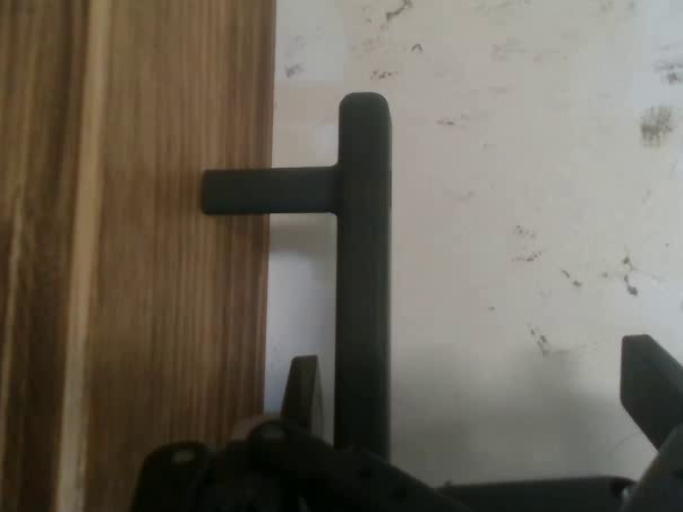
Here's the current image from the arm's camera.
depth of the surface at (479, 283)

It's 24.7 centimeters away.

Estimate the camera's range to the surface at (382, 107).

I'd estimate 19.7 centimeters.

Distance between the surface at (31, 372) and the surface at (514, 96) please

Roughly 18.8 centimeters in a straight line.

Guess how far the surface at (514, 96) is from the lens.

About 25.2 centimeters from the camera.

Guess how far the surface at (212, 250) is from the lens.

Somewhere near 21.2 centimeters.

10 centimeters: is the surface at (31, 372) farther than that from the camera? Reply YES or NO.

YES

